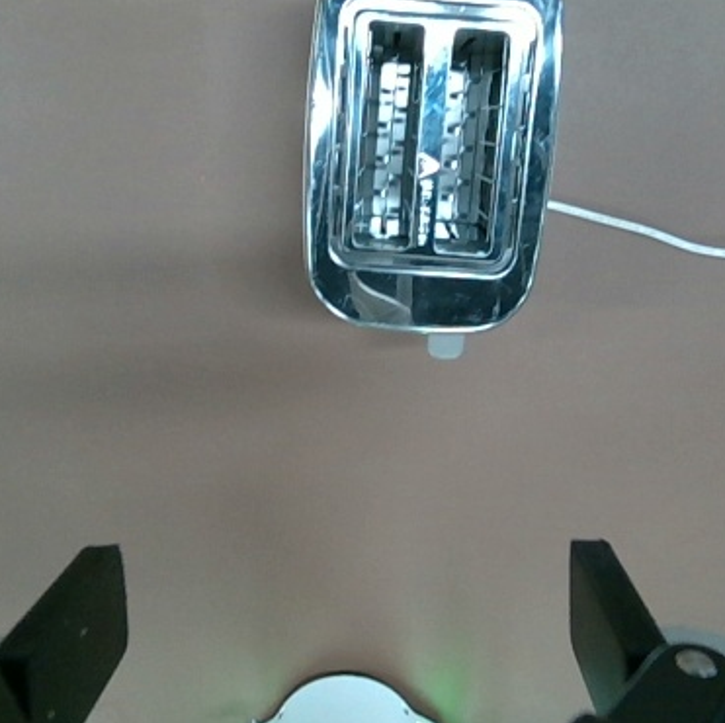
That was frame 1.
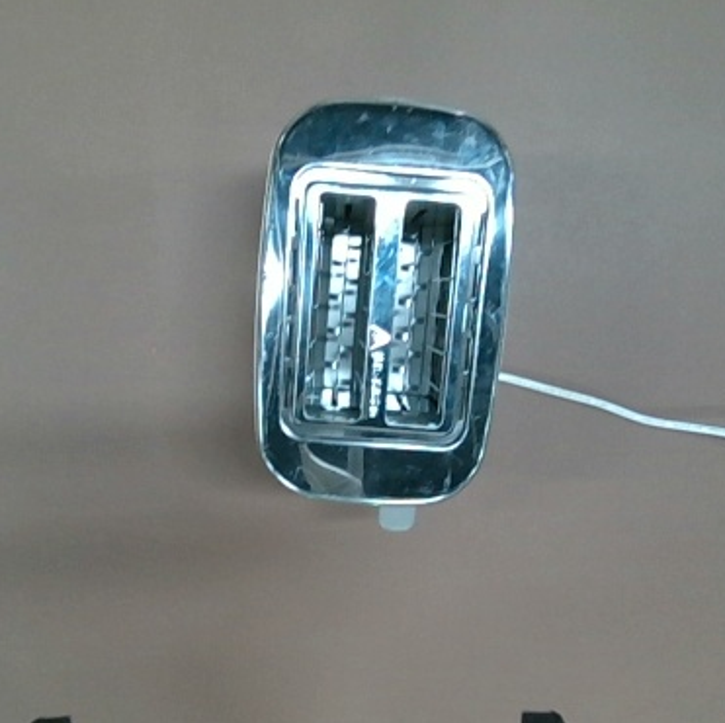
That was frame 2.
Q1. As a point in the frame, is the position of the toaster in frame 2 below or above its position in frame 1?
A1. Below

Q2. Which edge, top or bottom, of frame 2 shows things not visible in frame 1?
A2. Top

